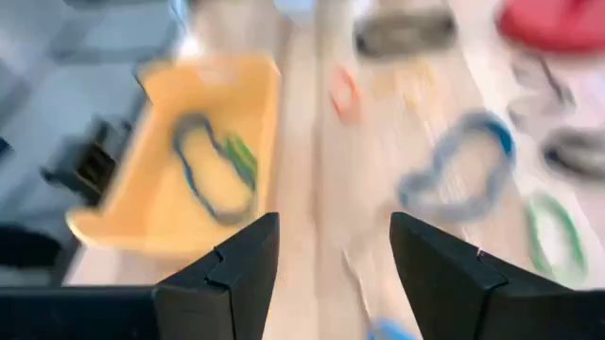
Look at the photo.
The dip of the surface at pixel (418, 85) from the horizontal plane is 0°.
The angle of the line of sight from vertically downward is 34°.
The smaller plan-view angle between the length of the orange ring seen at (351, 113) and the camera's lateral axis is 83°.
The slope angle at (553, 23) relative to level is 5°.
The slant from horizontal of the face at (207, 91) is 82°.
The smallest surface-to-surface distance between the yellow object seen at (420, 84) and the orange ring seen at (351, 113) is 4.9 cm.
